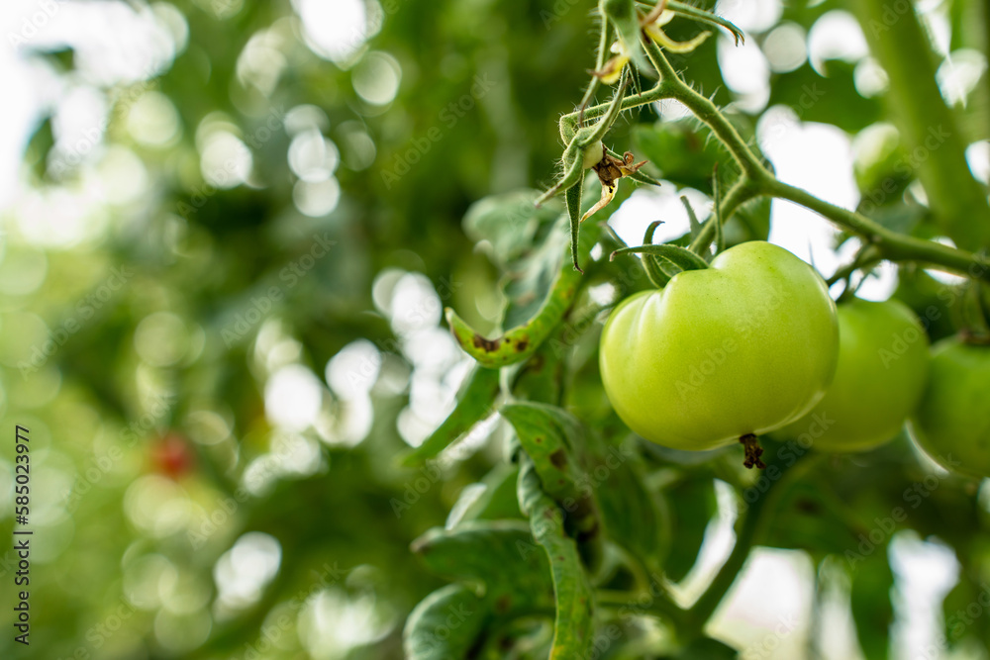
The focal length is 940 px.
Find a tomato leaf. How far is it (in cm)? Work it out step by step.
Pixel: (530, 300)
Edges: (478, 361), (593, 223)
Apparent size = sqrt((593 - 478)^2 + (361 - 223)^2) = 180 px
Real size: about 5.7 cm
Depth = focal length * real size / apparent size = 940 * 5.7 / 180 = 29.8 cm
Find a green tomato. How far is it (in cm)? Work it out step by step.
Pixel: (721, 349)
Edges: (610, 397), (834, 304)
Apparent size = sqrt((834 - 610)^2 + (397 - 304)^2) = 243 px
Real size: about 6.7 cm
Depth = focal length * real size / apparent size = 940 * 6.7 / 243 = 25.9 cm
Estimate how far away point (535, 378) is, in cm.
31.6
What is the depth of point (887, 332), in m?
0.313
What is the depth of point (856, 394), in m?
0.308
